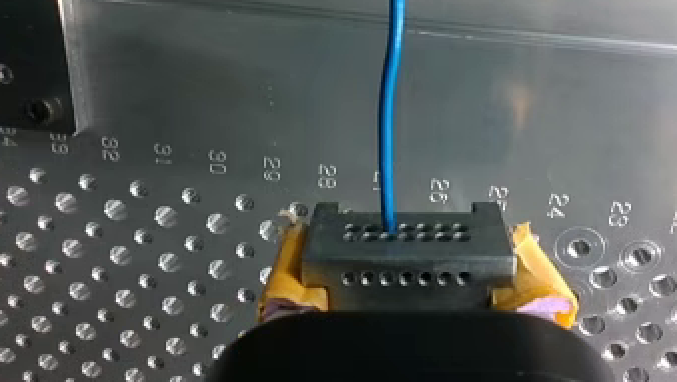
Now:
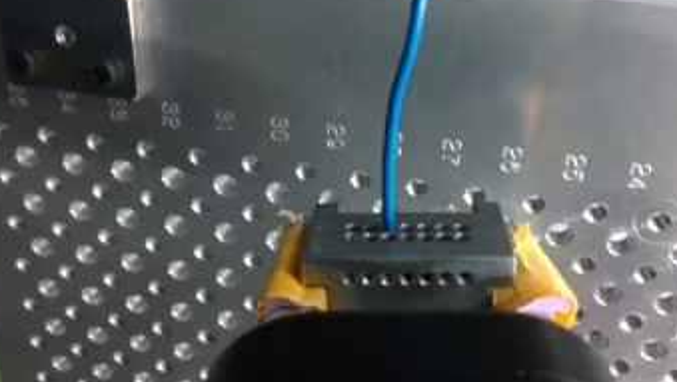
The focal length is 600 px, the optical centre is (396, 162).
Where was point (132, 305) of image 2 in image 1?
[81, 332]
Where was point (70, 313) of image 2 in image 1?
[20, 341]
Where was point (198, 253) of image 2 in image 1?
[143, 282]
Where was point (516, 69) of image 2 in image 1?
[442, 105]
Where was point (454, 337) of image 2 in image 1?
on the gripper
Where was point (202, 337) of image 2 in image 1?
[151, 362]
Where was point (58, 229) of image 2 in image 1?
[5, 259]
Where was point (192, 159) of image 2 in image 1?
[133, 191]
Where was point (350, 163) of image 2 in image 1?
[287, 194]
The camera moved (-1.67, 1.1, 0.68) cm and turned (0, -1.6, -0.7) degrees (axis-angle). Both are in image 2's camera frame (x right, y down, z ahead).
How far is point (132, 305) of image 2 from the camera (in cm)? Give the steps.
Match in image 1: (81, 332)
Lens distortion: small
With the camera's turn undone = (81, 332) rotated by (0, 1.6, 0.7) degrees = (100, 326)
Parallax in x = 100 - 132 = -32 px
Pixels from centre = 100 - 396 = -296 px
Depth = (focal length * move right - pixels from centre * move ahead) / parallax = (600 * (-1.67) - (-296) * 0.68) / (-32) = (-1002 - (-201.28)) / (-32) = -800.72 / (-32) = 25.0 cm
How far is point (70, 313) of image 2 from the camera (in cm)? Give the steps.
Match in image 1: (20, 341)
Lens distortion: small
With the camera's turn undone = (20, 341) rotated by (0, 1.6, 0.7) degrees = (41, 334)
Parallax in x = 41 - 70 = -29 px
Pixels from centre = 41 - 396 = -355 px
Depth = (focal length * move right - pixels from centre * move ahead) / parallax = (600 * (-1.67) - (-355) * 0.68) / (-29) = (-1002 - (-241.4)) / (-29) = -760.6 / (-29) = 26.2 cm
